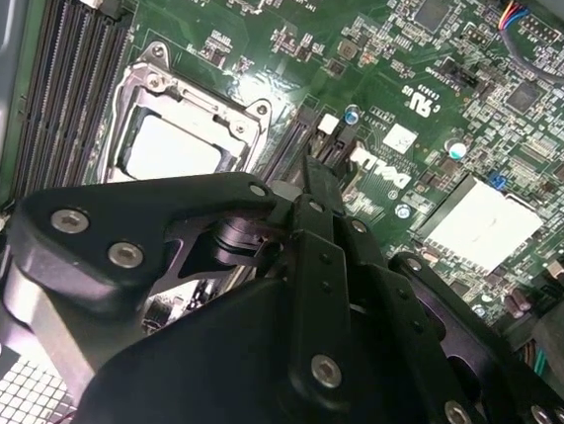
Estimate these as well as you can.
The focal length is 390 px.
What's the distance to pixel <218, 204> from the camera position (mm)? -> Its depth is about 103 millimeters.
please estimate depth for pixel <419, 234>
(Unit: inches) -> Close to 8.7 inches.
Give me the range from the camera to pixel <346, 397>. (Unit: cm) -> 6.3 centimeters or so.
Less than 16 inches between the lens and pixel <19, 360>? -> Yes.
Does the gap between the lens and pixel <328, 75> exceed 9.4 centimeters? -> Yes.
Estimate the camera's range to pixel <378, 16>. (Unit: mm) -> Close to 166 millimeters.
